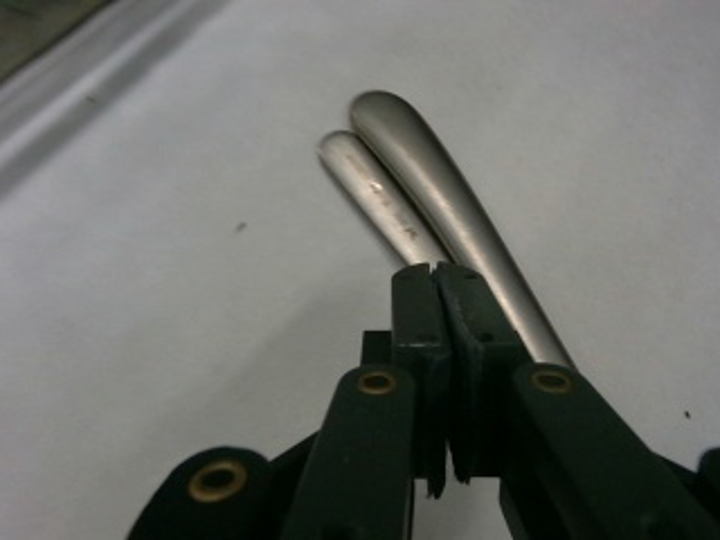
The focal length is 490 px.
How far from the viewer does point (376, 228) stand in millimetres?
128

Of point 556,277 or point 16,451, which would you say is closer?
point 16,451

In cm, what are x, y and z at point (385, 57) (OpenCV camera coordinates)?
(0.8, -6.5, 15.0)

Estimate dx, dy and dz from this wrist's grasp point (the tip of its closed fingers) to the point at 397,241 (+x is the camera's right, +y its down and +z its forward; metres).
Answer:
(-0.008, -0.015, 0.012)

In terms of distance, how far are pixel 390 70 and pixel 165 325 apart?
9.7 centimetres

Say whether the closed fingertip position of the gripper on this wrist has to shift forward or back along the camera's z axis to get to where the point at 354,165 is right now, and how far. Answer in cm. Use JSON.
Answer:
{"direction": "forward", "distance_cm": 2.2}

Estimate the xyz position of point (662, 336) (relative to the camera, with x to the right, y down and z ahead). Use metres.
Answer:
(0.079, 0.017, 0.122)

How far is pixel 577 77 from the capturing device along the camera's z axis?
0.15 metres

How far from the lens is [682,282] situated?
0.13 m

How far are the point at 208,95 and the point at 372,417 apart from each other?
119 mm

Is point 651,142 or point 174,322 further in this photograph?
point 651,142

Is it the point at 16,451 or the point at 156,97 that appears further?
the point at 156,97

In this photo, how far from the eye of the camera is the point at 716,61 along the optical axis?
16.0cm

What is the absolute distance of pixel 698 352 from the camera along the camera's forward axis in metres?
0.12

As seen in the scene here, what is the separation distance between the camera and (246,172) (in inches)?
5.20

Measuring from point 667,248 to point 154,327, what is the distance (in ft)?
0.45

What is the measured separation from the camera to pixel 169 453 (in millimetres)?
106

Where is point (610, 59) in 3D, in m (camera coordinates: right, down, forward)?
(0.084, -0.070, 0.156)

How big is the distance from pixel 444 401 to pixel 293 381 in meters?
0.06

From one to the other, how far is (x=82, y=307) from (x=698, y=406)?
0.15 metres

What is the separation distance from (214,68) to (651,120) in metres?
0.14

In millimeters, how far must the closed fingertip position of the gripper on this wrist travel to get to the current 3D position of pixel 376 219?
29

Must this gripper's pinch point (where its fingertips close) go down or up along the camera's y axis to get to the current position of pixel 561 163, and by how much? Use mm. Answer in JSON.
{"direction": "up", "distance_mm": 39}

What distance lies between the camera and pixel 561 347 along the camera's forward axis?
0.374 feet

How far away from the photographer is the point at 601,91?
0.15 m
